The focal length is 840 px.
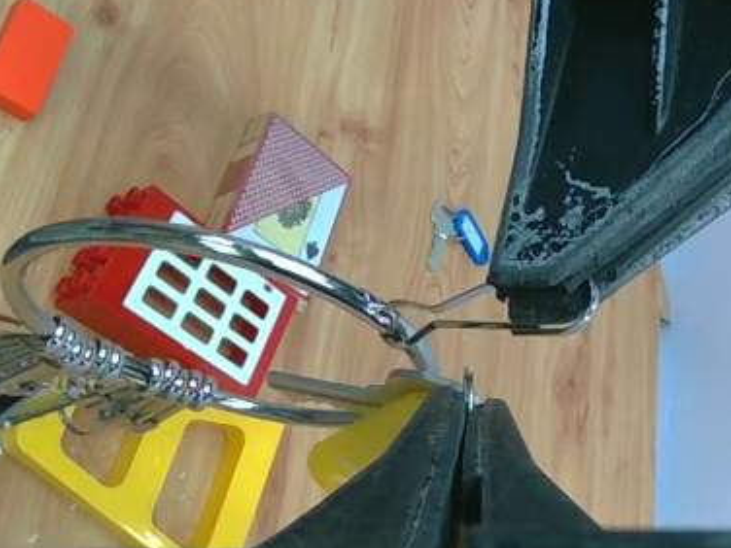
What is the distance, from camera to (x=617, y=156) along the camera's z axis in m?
0.134

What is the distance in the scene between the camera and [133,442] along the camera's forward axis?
406 millimetres

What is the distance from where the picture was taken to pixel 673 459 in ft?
2.503

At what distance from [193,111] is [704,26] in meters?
0.363

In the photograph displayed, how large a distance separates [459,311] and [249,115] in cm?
20.3

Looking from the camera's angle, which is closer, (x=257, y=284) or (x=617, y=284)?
(x=617, y=284)

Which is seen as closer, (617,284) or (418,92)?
(617,284)

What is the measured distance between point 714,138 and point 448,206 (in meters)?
0.482

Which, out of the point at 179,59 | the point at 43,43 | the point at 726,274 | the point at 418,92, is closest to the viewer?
the point at 43,43

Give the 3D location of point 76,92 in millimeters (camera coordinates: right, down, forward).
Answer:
(-134, -86, 426)

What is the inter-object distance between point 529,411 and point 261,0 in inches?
13.69

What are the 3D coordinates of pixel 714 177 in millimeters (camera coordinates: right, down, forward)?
(57, -16, 131)

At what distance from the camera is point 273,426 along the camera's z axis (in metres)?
0.454

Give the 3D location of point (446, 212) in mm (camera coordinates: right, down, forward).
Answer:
(60, -44, 604)

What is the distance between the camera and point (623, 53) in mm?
148

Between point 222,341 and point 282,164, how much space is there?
11.4 cm

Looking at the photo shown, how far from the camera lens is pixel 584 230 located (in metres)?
0.128

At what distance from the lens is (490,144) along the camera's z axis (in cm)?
65.8

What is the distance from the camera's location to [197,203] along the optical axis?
0.462m

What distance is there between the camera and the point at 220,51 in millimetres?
491

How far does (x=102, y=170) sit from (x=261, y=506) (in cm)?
18.9

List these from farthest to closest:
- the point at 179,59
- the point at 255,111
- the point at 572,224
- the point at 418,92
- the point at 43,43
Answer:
the point at 418,92, the point at 255,111, the point at 179,59, the point at 43,43, the point at 572,224
